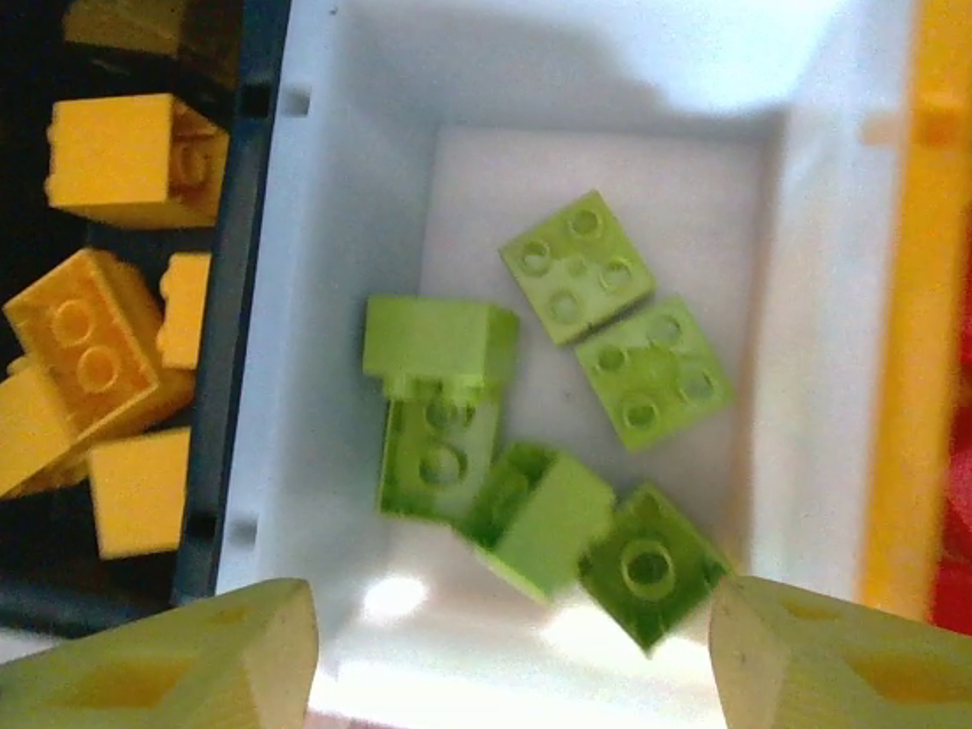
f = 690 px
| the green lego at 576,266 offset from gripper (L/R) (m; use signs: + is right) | 0.02 |
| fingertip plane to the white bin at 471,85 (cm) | 13 |
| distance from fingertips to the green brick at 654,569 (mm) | 95 |
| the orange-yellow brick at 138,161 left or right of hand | left |
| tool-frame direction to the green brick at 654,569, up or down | down |
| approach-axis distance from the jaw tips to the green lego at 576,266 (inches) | 4 |
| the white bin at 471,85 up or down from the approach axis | up |
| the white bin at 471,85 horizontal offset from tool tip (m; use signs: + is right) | -0.01 |
